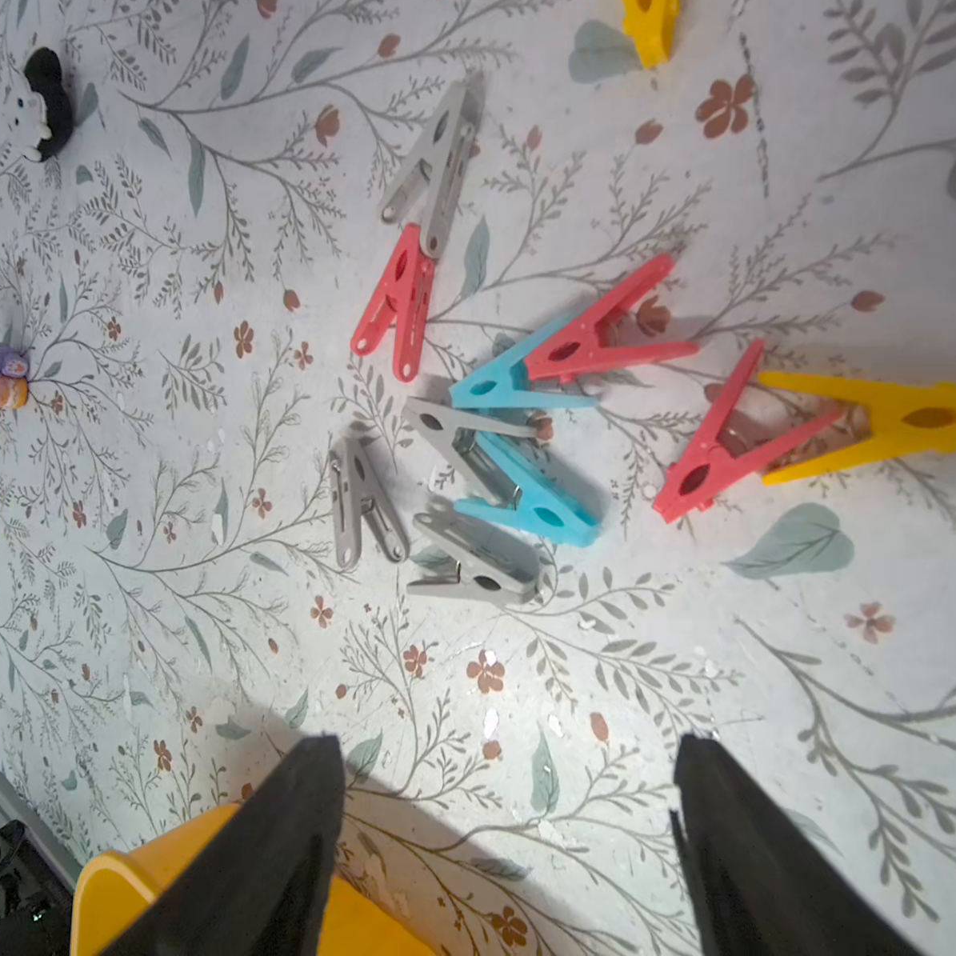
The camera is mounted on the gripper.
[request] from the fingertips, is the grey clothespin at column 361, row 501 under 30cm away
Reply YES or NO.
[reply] YES
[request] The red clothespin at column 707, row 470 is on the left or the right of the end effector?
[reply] The answer is right.
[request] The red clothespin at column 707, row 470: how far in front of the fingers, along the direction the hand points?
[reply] 3.3in from the fingertips.
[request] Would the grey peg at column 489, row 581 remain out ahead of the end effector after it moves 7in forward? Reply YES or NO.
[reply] NO
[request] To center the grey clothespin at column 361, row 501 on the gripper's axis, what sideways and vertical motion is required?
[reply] Shift 2.5in left and 1.1in down.
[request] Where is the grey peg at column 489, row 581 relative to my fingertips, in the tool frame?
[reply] You'd move 0.3in left, 1.5in down and 4.0in forward.
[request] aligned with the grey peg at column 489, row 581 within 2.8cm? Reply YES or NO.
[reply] NO
